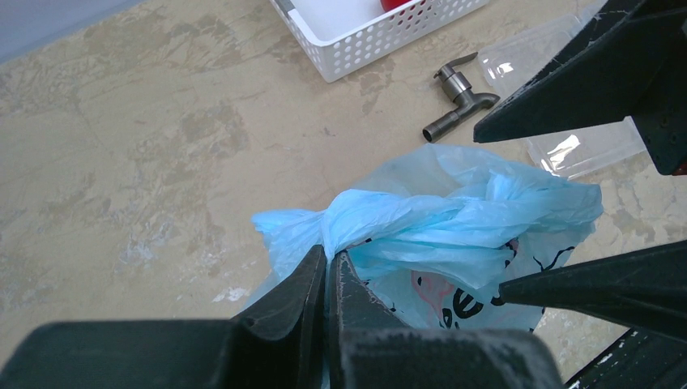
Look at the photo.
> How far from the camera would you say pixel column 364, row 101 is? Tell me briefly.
The camera is separated from pixel column 364, row 101 by 44.7 centimeters.
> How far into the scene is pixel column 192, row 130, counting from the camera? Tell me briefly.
From the viewpoint of this photo, pixel column 192, row 130 is 43.4 centimeters away.
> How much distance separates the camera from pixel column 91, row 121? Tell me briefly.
From where the picture was taken, pixel column 91, row 121 is about 43.9 centimeters away.
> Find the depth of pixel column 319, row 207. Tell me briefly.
Along the camera's viewing axis, pixel column 319, row 207 is 40.3 centimeters out.
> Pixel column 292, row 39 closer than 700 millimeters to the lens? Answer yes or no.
Yes.
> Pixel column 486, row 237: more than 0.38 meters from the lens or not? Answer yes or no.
No.
